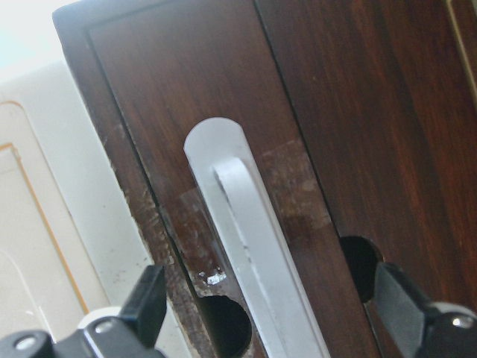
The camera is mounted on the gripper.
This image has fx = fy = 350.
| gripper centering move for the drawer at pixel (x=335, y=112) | Right by 3 centimeters, up by 7 centimeters |
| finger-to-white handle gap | 2 centimeters |
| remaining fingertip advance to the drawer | 4 centimeters |
